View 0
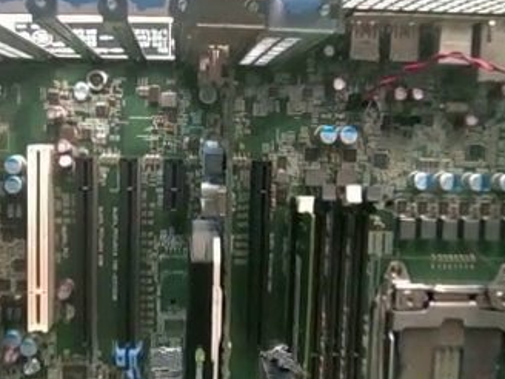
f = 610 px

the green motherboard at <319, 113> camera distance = 0.290 m.
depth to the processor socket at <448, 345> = 0.306 m.
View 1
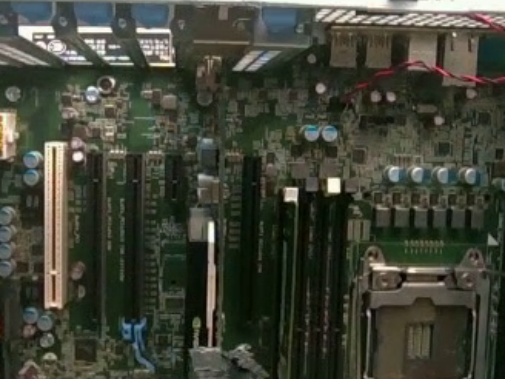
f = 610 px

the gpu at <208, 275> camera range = 0.251 m.
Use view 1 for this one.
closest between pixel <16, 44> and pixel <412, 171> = Pixel <16, 44>.
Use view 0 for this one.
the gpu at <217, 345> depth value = 0.222 m.
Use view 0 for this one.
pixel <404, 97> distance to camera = 0.282 m.
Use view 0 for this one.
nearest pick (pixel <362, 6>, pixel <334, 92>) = Pixel <362, 6>.
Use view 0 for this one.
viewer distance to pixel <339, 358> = 0.299 m.
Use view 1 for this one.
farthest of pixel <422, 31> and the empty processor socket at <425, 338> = The empty processor socket at <425, 338>.
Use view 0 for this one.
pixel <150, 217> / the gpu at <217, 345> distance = 0.085 m.
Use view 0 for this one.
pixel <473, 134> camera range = 0.300 m.
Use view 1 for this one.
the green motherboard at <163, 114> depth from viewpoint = 0.317 m.
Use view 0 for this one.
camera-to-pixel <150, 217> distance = 0.285 m.
